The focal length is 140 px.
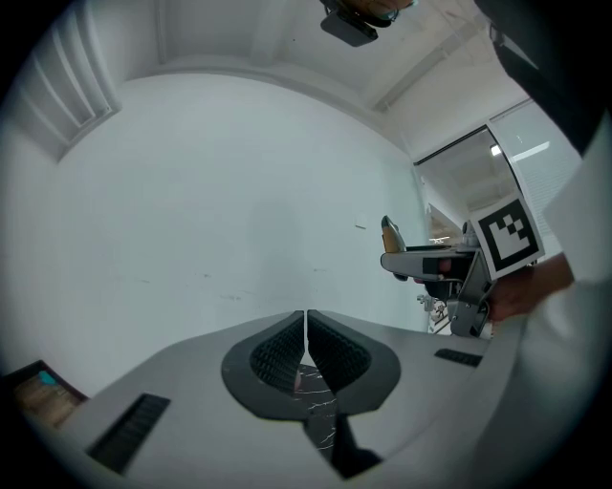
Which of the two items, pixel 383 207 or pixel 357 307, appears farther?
pixel 383 207

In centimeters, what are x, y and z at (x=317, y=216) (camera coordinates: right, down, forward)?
(6.5, -13.7, 74.4)

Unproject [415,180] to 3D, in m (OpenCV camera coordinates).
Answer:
(1.168, -0.655, 1.250)

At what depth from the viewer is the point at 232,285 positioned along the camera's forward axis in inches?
21.93

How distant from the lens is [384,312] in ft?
2.810

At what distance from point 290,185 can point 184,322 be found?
0.802m

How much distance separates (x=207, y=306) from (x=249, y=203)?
1.575 feet

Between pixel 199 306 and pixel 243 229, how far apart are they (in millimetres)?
378

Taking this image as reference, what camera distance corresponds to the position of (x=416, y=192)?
123.2 cm

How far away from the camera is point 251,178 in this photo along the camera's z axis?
63.5 centimetres

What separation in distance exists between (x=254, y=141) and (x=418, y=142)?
185.6cm

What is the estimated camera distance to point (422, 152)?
1.242 meters

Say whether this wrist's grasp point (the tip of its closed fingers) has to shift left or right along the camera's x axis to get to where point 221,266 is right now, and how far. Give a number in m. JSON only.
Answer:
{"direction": "left", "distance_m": 0.359}

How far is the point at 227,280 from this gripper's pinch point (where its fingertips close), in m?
0.564

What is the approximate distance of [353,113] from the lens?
4.246 feet

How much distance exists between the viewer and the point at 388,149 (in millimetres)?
1145

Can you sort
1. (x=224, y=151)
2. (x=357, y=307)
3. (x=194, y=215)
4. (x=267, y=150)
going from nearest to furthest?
(x=194, y=215)
(x=224, y=151)
(x=267, y=150)
(x=357, y=307)

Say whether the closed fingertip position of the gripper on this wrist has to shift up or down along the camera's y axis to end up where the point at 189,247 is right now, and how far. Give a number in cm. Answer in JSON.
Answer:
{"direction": "up", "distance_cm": 3.1}

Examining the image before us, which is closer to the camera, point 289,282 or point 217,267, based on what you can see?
point 217,267

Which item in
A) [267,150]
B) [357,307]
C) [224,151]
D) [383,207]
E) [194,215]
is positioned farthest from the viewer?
[383,207]

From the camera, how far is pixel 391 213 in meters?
0.992

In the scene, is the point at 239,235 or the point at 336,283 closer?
the point at 239,235

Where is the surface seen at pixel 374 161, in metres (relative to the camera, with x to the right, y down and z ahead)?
(0.552, -0.648, 1.006)

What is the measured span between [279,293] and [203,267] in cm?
34.7

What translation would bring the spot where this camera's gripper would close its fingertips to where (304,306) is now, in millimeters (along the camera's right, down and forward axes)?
(-12, 253, 549)

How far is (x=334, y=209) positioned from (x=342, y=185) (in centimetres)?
18.5

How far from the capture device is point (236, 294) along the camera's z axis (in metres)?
0.557
